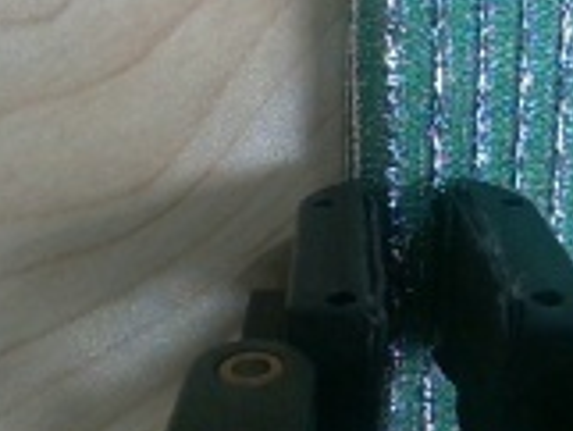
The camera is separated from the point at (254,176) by 11.2cm.
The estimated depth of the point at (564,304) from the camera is 7.4cm.
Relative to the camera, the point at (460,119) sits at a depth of 9.7cm.
